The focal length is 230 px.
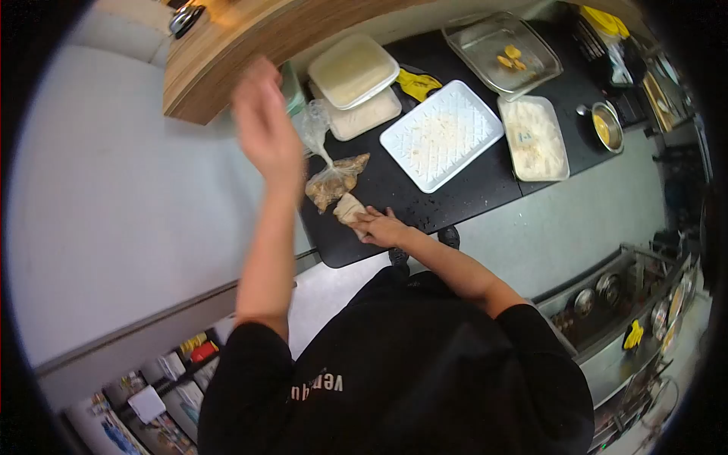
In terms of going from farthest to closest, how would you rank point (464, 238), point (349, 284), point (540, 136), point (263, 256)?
point (349, 284), point (464, 238), point (540, 136), point (263, 256)

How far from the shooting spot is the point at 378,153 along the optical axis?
0.595m

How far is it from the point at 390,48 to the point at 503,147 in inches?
18.74

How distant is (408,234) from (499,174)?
334mm

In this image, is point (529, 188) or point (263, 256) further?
point (529, 188)

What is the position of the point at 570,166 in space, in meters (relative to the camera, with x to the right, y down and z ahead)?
(0.592, -0.203, 0.440)

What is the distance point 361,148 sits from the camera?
0.597m

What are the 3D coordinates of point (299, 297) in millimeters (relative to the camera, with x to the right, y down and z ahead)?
(-436, 405, 1521)

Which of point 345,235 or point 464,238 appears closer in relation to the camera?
point 345,235

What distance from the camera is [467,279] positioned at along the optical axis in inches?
13.87

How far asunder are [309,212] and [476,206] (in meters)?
0.464

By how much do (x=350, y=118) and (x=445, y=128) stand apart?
262 millimetres

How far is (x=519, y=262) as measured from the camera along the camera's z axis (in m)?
1.213

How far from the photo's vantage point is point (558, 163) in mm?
465

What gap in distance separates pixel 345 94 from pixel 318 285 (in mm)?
1232

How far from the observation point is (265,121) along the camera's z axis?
0.190 metres

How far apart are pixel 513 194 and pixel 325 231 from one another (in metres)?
0.541

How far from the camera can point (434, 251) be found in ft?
1.379

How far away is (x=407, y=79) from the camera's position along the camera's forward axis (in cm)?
53.5

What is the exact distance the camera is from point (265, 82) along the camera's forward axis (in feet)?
0.556

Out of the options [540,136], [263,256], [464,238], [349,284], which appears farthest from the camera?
[349,284]

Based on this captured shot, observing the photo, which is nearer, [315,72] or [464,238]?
[315,72]

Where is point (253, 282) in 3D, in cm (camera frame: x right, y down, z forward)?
(-14.7, 6.0, 28.4)
